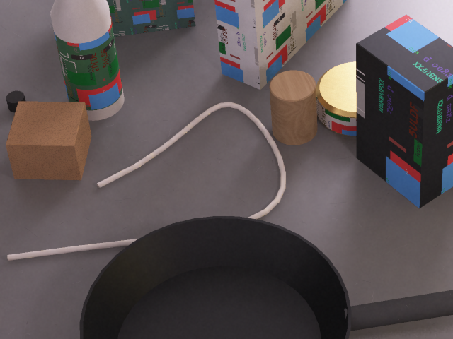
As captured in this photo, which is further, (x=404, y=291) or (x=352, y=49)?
(x=352, y=49)

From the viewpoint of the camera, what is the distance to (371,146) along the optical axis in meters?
1.366

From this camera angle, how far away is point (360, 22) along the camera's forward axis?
155.2 centimetres

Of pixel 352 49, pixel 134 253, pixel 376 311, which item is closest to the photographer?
pixel 376 311

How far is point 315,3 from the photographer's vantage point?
151.7cm

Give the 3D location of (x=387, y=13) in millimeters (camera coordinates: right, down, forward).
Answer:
(182, -176, 1560)

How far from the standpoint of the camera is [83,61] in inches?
55.55

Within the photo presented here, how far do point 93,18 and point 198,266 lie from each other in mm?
276

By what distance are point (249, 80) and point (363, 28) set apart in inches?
6.08

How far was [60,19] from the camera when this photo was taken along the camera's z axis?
4.537 feet

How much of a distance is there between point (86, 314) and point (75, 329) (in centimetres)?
5.0

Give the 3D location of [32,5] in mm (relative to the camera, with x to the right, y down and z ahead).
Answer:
(-226, -192, 1616)

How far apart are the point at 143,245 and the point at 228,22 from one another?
285 mm

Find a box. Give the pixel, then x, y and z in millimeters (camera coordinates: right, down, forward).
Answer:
[406, 109], at (167, -56, 1277)

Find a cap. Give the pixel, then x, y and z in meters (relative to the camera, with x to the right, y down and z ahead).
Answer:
(14,99), at (-0.227, -0.075, 1.481)

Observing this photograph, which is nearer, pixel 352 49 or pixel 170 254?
pixel 170 254

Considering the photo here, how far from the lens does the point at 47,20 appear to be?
1.595 metres

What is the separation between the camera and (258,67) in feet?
4.796

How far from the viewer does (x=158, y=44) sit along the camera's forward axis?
155.1cm
